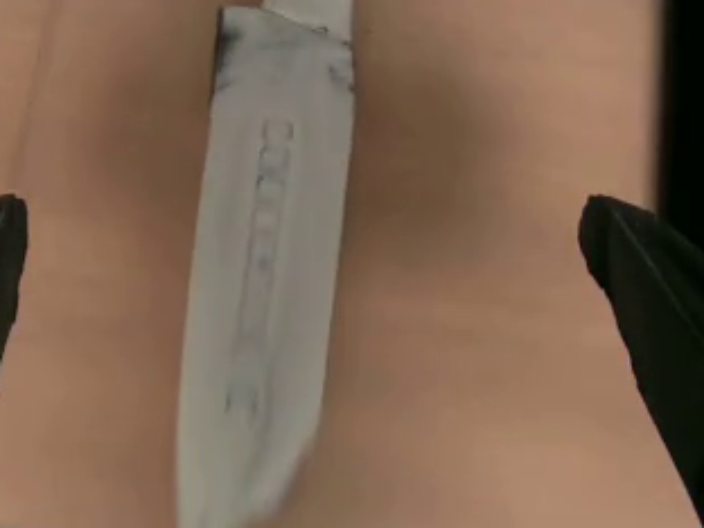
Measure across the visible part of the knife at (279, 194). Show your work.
Real size ≈ 4.2 cm
Edges: (201, 186), (344, 202)
Size in pixels = √((344 − 201)² + (202 − 186)²) = 144 px
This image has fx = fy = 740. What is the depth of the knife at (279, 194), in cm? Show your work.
Distance from the camera = focal length × real size / size in pixels = 740 × 4.2 / 144 = 21.6 cm
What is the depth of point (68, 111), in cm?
22.9
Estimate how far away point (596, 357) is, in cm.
20.7
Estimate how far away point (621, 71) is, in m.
0.22
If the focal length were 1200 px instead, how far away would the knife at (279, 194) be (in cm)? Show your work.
Distance from the camera = focal length × real size / size in pixels = 1200 × 4.2 / 144 = 35.0 cm
